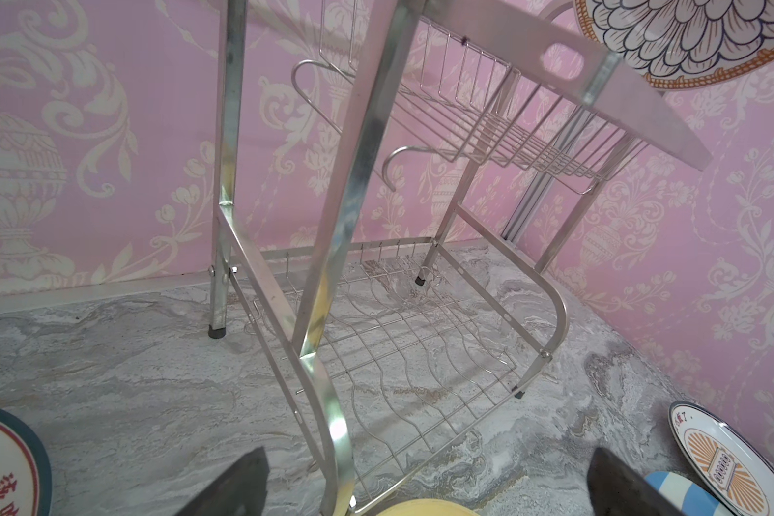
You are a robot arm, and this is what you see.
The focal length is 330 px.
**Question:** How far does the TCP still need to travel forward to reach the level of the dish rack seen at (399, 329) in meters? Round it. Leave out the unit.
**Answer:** 0.33

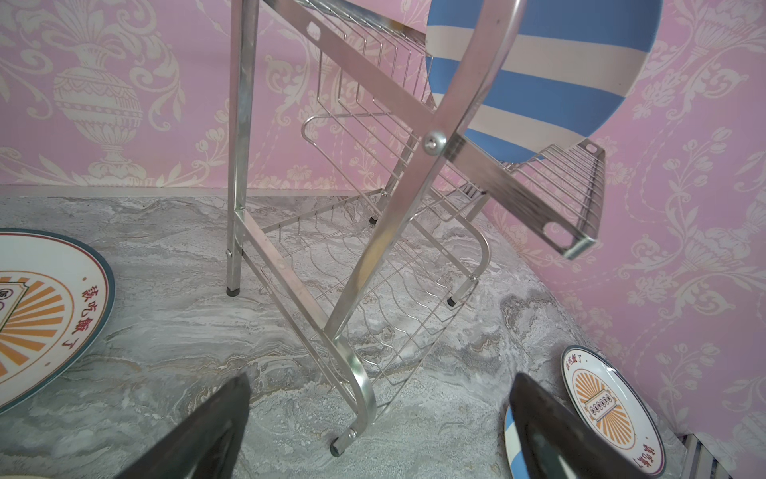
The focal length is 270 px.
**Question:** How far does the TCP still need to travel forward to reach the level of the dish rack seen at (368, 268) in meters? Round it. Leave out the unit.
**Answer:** 0.08

